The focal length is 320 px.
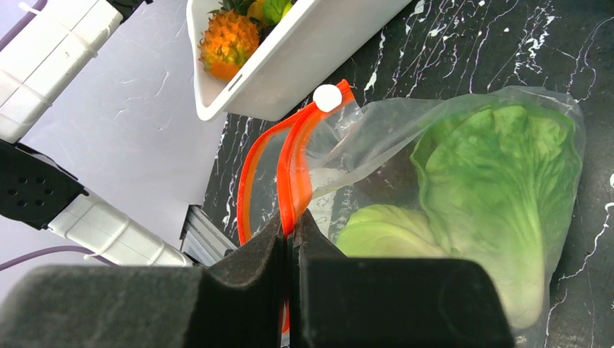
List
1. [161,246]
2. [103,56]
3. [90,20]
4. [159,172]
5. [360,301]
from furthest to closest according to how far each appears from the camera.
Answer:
1. [159,172]
2. [103,56]
3. [161,246]
4. [90,20]
5. [360,301]

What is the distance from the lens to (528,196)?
0.27 metres

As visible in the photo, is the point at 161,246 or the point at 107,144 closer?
the point at 161,246

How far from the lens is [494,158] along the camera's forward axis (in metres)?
0.28

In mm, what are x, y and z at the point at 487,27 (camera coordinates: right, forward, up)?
(199, 343, 166)

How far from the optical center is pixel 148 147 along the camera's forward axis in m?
0.68

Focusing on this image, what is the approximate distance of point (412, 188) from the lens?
0.969 feet

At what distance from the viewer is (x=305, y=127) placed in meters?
0.17

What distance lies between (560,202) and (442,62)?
19.9 centimetres

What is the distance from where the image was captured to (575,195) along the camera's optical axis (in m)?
0.27

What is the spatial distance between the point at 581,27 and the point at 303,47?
289 mm

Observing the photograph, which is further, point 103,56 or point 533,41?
point 103,56

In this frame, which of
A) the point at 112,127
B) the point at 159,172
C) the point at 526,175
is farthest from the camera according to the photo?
the point at 159,172

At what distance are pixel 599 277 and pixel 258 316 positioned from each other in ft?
1.03

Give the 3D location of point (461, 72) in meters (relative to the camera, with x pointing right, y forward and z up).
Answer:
(0.176, 0.357, 0.119)

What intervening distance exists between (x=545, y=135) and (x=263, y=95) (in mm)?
359

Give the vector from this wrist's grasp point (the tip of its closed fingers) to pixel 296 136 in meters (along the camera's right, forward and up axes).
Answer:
(0.003, 0.016, 0.038)

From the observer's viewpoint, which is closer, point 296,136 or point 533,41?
point 296,136

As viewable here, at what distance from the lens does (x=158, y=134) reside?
2.235 feet

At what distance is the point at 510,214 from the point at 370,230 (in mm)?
123

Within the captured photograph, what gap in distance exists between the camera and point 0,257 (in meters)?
0.57

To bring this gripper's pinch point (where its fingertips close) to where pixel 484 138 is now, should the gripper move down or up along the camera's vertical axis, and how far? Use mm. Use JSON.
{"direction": "up", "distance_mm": 52}

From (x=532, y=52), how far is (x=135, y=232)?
0.50 m

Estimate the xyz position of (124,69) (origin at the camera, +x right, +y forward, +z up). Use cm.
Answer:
(-35.5, 60.5, 20.8)

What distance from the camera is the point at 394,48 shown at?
42.6 cm

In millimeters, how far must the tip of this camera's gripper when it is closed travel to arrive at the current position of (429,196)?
182

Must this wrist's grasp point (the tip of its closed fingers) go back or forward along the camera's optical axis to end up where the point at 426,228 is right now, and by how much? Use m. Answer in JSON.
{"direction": "forward", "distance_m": 0.127}
